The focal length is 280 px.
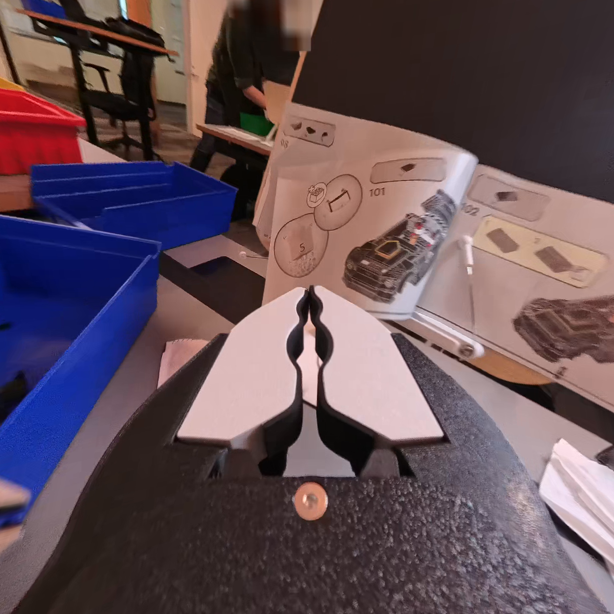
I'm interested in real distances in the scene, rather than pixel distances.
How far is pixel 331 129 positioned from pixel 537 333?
23.6cm

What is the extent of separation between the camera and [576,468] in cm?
31.9

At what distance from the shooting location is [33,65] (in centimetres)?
495.7

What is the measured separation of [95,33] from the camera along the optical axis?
2.170 metres

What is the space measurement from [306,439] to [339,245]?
8.39 inches

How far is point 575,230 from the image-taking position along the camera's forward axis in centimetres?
19.5

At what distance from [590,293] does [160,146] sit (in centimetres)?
495.9

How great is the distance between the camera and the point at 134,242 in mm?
362

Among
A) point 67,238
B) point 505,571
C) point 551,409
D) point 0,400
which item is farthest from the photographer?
point 551,409

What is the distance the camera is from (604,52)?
0.177 metres

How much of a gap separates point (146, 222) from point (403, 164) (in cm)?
44.0

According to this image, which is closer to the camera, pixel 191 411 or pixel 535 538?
pixel 535 538

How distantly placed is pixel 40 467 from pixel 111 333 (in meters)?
0.116

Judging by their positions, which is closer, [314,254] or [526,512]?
[526,512]

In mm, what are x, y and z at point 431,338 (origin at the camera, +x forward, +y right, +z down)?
(241, 109, 27)

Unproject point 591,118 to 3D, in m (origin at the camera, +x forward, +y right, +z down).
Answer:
(0.184, 0.192, -0.127)

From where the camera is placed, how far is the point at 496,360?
0.761 feet

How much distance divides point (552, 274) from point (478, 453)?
212 mm

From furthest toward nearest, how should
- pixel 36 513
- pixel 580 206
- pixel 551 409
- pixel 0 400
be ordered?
pixel 551 409, pixel 0 400, pixel 36 513, pixel 580 206

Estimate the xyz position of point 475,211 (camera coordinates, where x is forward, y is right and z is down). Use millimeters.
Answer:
(220, 135, -77)

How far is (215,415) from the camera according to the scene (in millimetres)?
69

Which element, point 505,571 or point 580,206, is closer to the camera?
point 505,571

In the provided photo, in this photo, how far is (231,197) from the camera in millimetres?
606
